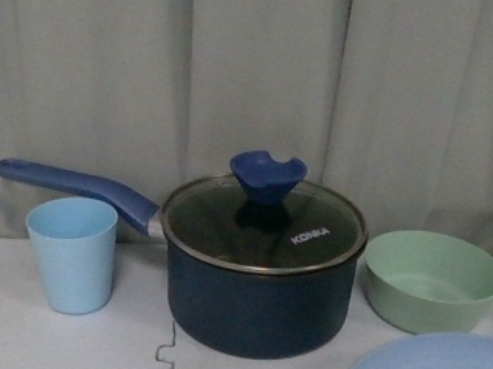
Question: the light blue cup, width
Report lengths in millimetres.
Answer: That'd be about 64mm.

Question: Give me the longest visible dimension of the light blue cup. Report lengths in millimetres.
Answer: It's about 103mm long.

